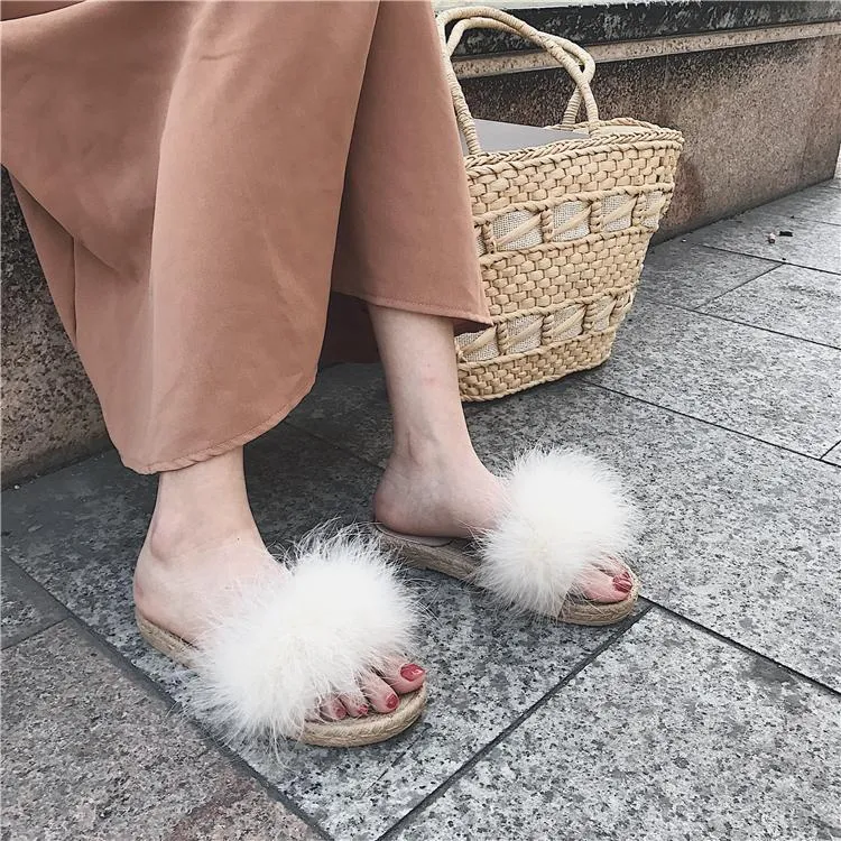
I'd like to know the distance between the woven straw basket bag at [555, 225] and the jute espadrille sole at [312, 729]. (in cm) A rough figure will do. They're about 68 centimeters apart.
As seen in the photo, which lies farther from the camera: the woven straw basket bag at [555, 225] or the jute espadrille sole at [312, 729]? The woven straw basket bag is further away.
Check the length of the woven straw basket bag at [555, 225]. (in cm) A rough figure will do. Maybe 38 centimeters.
